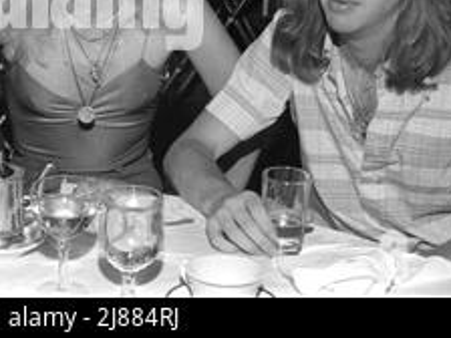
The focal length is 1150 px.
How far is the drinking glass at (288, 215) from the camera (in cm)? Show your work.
Endpoints: (284, 165), (284, 255)
True span ≈ 14.3 cm
Span in pixels = 255 − 165 = 90 px
Depth = focal length × true span / span in pixels = 1150 × 14.3 / 90 = 182.7 cm
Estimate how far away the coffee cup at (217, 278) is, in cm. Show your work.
Endpoints: (181, 274), (263, 274)
True span ≈ 11.5 cm
Span in pixels = 263 − 181 = 82 px
Depth = focal length × true span / span in pixels = 1150 × 11.5 / 82 = 161.3 cm
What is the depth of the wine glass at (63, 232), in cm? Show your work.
Endpoints: (63, 175), (63, 292)
True span ≈ 17.8 cm
Span in pixels = 292 − 175 = 117 px
Depth = focal length × true span / span in pixels = 1150 × 17.8 / 117 = 175.0 cm
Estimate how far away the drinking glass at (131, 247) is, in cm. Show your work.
Endpoints: (131, 185), (131, 296)
True span ≈ 15.6 cm
Span in pixels = 296 − 185 = 111 px
Depth = focal length × true span / span in pixels = 1150 × 15.6 / 111 = 161.6 cm
